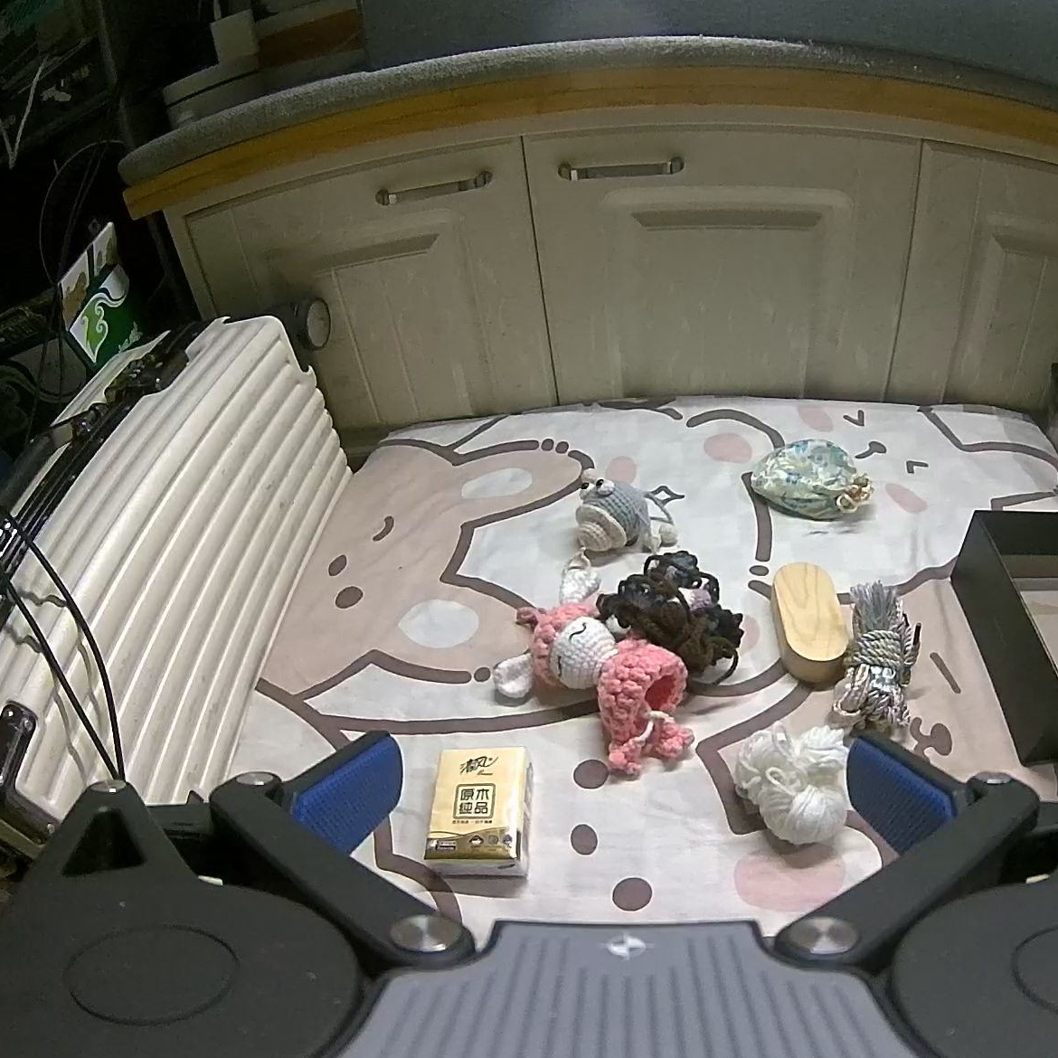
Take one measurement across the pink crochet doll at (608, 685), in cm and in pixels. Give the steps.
Physical span ~ 12.1 cm
Edges: (533, 634), (691, 742)
Span in pixels = sqrt((691 - 533)**2 + (742 - 634)**2) = 191 px
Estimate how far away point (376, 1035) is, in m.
0.046
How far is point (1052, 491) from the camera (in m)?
0.579
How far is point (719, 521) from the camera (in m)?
0.559
